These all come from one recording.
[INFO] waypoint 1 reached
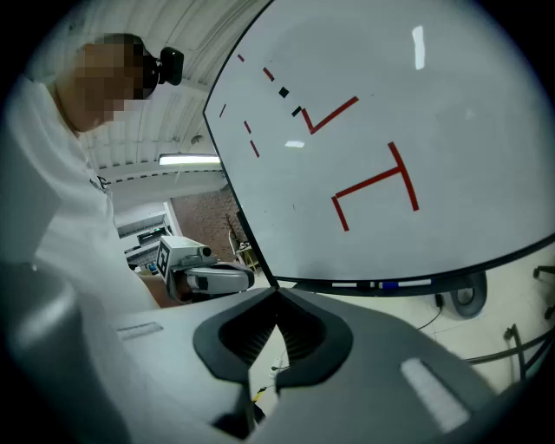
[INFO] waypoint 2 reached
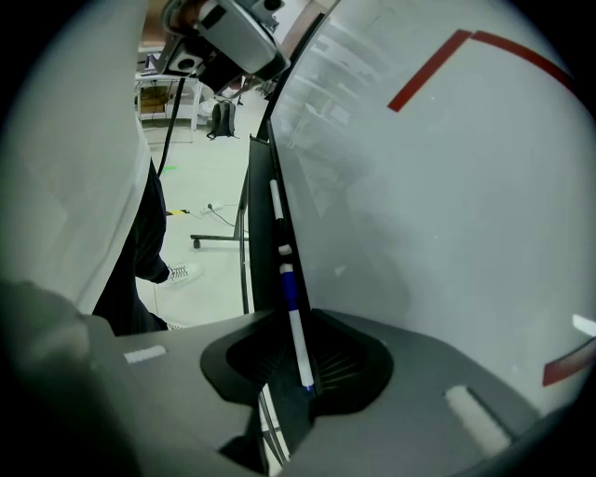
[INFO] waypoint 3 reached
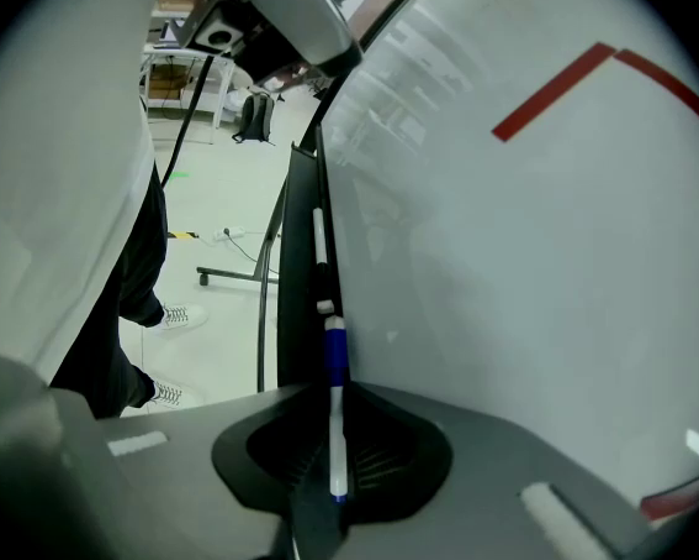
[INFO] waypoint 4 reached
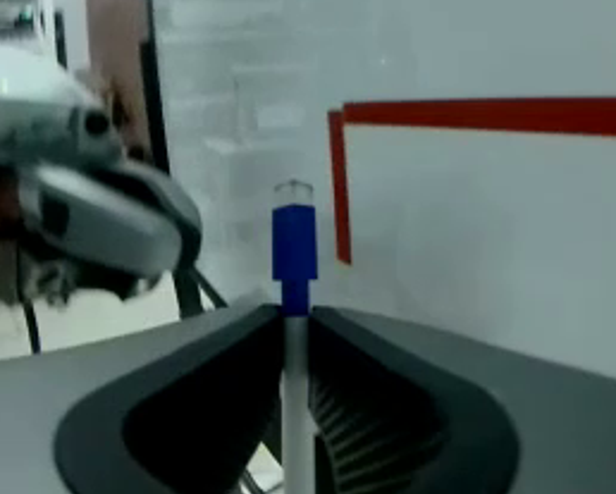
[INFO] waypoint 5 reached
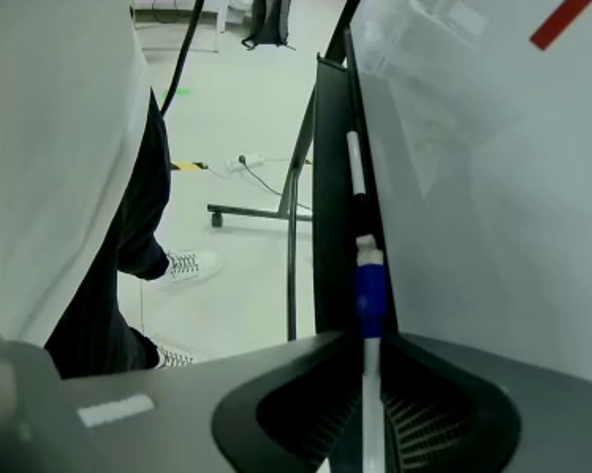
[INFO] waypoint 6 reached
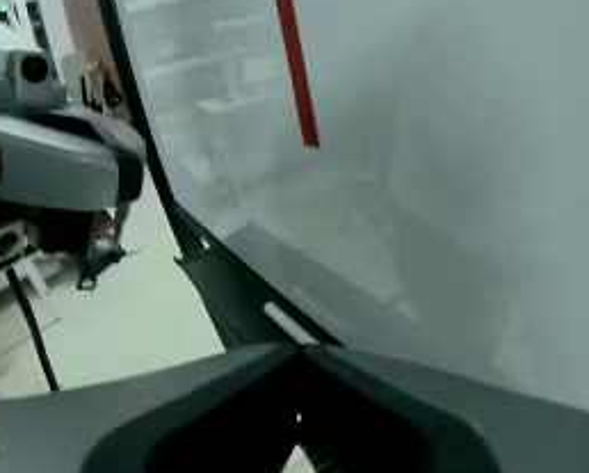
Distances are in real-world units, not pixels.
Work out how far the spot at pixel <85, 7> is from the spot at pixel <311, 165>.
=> Straight line: 491.7 cm.
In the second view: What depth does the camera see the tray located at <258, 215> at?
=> Maybe 15.3 cm.
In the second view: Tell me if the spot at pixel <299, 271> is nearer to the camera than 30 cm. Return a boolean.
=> True
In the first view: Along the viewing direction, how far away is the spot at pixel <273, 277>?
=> Roughly 51.8 cm from the viewpoint.
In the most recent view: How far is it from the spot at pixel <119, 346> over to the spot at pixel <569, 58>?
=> My estimate is 161.0 cm.
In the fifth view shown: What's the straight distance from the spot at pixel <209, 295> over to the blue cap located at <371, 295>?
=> I'd say 85.0 cm.
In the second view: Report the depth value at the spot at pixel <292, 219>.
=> About 15.7 cm from the camera.
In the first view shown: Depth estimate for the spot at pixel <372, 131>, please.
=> Its depth is about 17.1 cm.
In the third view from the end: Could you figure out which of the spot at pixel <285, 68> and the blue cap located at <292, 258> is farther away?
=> The spot at pixel <285, 68>.
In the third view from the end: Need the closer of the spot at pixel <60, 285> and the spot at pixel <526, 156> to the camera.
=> Looks like the spot at pixel <526, 156>.
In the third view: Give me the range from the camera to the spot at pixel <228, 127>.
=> Roughly 125.1 cm from the viewpoint.
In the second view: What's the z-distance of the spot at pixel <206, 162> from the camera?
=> I'd say 110.7 cm.
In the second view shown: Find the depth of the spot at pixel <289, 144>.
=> It's roughly 18.3 cm from the lens.
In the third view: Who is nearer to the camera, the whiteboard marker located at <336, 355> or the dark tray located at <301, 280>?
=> Should be the whiteboard marker.
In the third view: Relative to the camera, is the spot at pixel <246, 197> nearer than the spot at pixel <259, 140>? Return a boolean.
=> True
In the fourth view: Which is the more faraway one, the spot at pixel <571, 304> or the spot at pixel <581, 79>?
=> The farther one is the spot at pixel <571, 304>.
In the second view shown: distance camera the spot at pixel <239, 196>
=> Approximately 109.4 cm.
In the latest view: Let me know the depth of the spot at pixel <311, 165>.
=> Maybe 15.3 cm.
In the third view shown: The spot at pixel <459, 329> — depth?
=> The camera is 6.8 cm from the spot at pixel <459, 329>.
